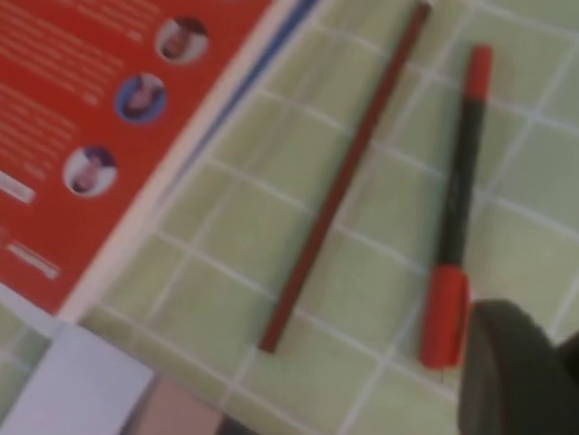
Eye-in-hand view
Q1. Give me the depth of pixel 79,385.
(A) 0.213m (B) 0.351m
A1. B

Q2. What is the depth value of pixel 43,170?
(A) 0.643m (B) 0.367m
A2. B

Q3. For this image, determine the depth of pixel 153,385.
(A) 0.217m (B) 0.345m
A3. B

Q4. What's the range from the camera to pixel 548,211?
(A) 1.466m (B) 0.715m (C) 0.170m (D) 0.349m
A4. D

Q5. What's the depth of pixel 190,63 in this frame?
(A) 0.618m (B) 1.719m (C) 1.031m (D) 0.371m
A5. D

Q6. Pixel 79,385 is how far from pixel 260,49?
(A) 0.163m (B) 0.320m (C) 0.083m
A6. A

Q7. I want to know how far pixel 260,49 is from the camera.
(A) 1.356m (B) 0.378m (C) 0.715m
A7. B

